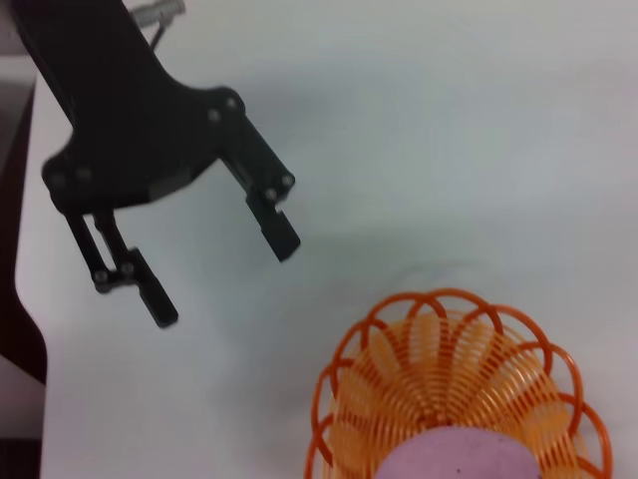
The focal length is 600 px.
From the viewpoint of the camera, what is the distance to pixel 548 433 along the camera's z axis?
268 millimetres

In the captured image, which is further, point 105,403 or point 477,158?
point 477,158

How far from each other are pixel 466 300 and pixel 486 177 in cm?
10.2

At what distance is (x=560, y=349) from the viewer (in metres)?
0.268

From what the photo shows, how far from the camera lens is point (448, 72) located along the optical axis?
0.422m

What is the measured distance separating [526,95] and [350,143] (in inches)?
4.80

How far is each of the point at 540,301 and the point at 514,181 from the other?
3.20 inches

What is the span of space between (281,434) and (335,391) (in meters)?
0.046

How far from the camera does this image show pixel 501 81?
1.355 ft

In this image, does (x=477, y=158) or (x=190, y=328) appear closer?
(x=190, y=328)

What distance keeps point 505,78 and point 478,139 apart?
0.057 metres

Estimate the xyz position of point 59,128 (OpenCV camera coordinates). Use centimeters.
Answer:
(-18.6, -7.9, 42.7)

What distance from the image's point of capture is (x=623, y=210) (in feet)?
1.157

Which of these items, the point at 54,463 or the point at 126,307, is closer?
the point at 54,463

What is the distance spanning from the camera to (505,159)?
379mm

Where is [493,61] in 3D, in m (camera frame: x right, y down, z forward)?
(0.117, -0.125, 0.423)

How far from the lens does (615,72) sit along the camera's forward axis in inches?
16.05

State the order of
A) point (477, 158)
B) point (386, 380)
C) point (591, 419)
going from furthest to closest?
point (477, 158) → point (386, 380) → point (591, 419)

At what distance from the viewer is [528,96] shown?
40.4cm

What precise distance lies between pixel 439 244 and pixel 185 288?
150 mm

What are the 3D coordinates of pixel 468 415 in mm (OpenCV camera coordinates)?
(69, 84, 292)

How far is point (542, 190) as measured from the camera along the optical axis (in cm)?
36.5

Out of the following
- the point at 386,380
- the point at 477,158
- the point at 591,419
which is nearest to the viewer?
the point at 591,419
